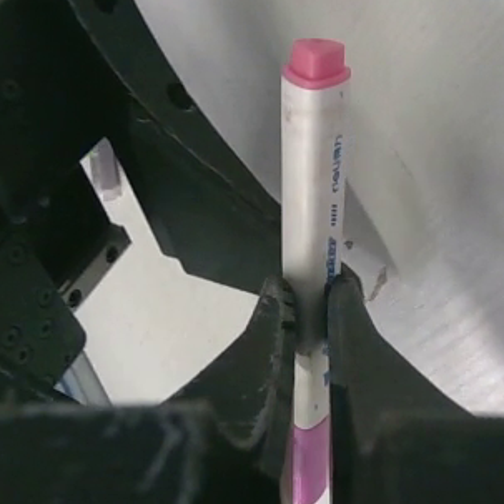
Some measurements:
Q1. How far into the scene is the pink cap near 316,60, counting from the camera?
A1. I'd estimate 11.6 cm.

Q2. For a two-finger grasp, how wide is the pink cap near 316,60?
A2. Best guess: 1.0 cm.

